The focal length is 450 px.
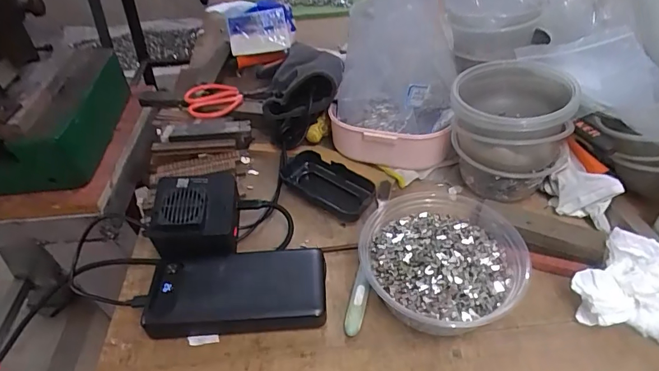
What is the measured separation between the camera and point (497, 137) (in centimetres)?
42.1

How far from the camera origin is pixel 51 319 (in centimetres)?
131.3

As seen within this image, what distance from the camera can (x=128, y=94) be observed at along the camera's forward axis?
774mm

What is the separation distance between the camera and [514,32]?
0.516 m

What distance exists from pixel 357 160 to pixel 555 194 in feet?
0.735

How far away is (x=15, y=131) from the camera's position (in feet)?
1.779

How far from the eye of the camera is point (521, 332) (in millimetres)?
378

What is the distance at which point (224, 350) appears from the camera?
0.377 meters

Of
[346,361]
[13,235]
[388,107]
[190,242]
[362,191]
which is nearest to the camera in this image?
[346,361]

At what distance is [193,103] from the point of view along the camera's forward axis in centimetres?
61.8

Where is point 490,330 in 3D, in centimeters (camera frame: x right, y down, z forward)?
(13.7, 12.4, 38.1)

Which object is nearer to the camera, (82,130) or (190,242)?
(190,242)

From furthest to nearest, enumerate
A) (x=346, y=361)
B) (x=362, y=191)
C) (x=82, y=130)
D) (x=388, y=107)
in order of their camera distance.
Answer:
(x=82, y=130)
(x=388, y=107)
(x=362, y=191)
(x=346, y=361)

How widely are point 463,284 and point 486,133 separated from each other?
150mm

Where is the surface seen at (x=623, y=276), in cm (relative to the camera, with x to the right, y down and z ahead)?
(24.6, 7.6, 37.3)

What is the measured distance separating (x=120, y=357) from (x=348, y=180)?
280 millimetres

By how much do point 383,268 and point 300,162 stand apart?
206 millimetres

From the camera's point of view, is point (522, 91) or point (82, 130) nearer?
point (522, 91)

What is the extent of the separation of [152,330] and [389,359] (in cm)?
20.2

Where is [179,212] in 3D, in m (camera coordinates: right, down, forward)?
(-0.141, 0.025, 0.417)

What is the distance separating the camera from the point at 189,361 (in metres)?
0.372

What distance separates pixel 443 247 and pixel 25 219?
1.746 ft

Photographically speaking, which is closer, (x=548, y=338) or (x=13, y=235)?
(x=548, y=338)
